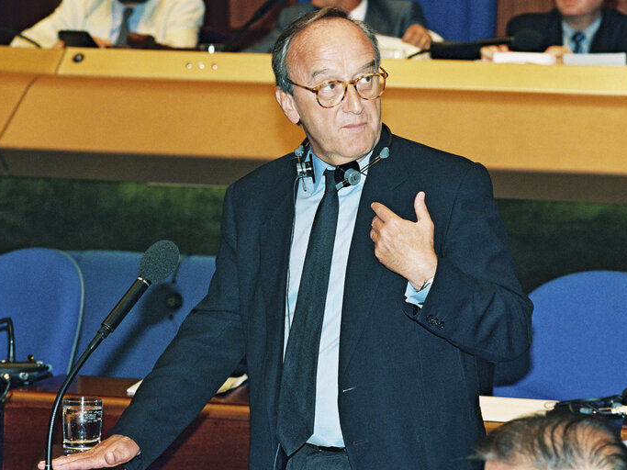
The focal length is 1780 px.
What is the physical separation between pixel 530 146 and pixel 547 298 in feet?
2.00

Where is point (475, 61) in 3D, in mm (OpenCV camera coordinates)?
(581, -625, 6387)

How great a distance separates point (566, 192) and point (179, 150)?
1339mm

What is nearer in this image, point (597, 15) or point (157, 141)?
point (157, 141)

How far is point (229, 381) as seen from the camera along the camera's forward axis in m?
4.72

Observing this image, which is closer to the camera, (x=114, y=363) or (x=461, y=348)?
(x=461, y=348)

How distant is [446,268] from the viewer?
9.10ft

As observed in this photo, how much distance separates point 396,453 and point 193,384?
58cm

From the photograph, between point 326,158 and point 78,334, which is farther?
point 78,334

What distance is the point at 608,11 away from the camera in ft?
26.0

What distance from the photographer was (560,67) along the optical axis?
20.1 ft

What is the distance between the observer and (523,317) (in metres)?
2.86

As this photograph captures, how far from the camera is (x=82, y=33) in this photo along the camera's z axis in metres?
7.06

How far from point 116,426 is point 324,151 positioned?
0.65 m

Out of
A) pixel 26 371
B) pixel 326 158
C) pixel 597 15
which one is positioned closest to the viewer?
pixel 326 158

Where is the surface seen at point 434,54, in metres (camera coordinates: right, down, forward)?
(0.45, -0.66, 6.54)

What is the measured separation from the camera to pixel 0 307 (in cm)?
602

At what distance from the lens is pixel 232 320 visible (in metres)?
3.48

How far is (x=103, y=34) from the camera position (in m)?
8.88

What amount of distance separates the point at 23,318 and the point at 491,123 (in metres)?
1.69

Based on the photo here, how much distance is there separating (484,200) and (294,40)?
644 millimetres

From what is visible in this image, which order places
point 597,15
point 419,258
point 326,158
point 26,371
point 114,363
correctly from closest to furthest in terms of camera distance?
point 419,258, point 326,158, point 26,371, point 114,363, point 597,15

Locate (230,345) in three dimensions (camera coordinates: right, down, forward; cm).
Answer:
(-16, 22, 347)
